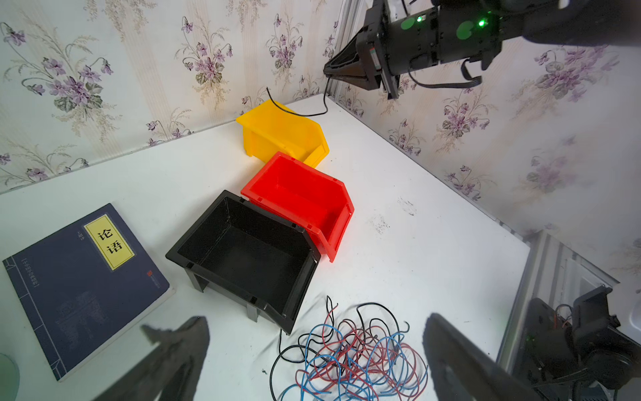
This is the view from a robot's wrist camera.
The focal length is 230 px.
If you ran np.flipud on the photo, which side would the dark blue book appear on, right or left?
left
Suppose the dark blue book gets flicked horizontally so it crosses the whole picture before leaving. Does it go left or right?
right
